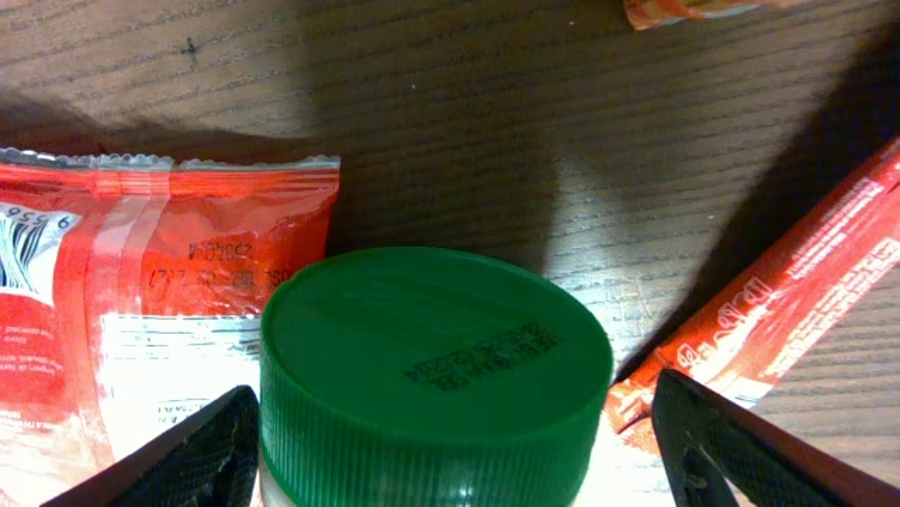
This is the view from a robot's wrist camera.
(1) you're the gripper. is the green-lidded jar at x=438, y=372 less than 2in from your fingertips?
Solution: Yes.
